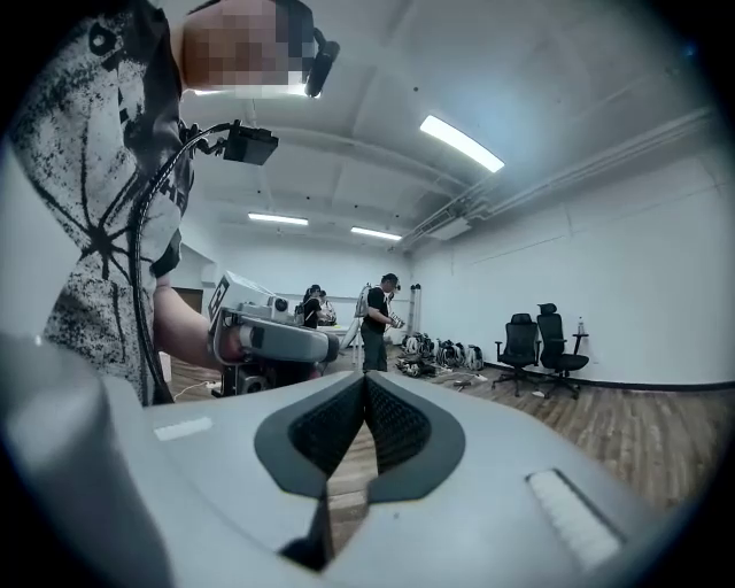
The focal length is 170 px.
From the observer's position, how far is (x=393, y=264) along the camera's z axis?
560.1 cm

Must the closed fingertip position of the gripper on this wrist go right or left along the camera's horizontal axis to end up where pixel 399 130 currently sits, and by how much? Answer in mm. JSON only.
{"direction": "right", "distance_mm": 480}

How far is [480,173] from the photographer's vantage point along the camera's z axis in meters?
2.580

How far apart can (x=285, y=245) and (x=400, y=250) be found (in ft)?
11.817

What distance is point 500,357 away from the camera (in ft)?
6.508

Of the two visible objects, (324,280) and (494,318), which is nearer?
(494,318)

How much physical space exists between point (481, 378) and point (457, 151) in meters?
3.752

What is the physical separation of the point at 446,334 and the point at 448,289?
1.131m

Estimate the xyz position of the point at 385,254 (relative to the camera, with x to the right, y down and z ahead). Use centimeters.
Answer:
(59.0, -110.0, 554.1)

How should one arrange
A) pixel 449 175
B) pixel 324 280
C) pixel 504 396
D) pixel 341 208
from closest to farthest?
pixel 504 396 < pixel 449 175 < pixel 341 208 < pixel 324 280

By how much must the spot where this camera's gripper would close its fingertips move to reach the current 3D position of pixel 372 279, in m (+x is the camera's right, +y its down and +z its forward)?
(0.181, -0.324, 5.230)

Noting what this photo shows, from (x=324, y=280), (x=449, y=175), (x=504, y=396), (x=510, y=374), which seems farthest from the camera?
(x=324, y=280)

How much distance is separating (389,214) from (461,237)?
6.045 feet

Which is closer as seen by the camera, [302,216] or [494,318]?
[494,318]

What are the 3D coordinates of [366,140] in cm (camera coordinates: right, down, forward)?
(-0.1, -228.8, 222.3)

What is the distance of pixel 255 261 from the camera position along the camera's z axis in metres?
4.269

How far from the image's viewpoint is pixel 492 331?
2916 mm

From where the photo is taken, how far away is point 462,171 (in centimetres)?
263.3

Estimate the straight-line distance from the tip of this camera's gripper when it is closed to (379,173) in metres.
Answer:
3.523

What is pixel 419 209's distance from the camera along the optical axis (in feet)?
12.730

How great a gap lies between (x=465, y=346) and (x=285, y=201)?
505.1cm

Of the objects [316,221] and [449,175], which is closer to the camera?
[449,175]

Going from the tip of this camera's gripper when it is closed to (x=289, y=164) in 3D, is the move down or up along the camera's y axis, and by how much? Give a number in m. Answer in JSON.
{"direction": "up", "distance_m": 2.240}

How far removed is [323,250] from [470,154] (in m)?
4.197

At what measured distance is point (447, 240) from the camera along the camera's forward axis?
430.4cm

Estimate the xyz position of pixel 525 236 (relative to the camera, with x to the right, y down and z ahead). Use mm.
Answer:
(2791, -924, 2376)

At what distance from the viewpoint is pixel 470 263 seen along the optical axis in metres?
3.584
